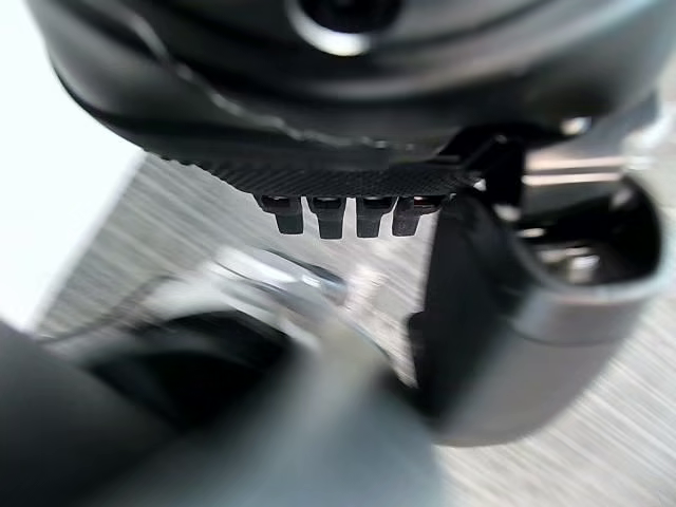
What is the depth value of the spot at 318,421, in m? Digits only. 0.074
depth of the spot at 206,318
Report lengths in m. Digits only. 0.095
depth of the spot at 627,439
Report lengths in m. Digits only. 0.784
How far away does the spot at 368,462 sit from the point where this was shot, in m? Digits only. 0.071
At what distance from the camera does the spot at 487,414 appear, in m? Digits only. 0.070
How far back from the lens is the spot at 313,343, in m? Digits only. 0.100
what depth is the spot at 246,399 at
Report lengths in m. Digits only. 0.073
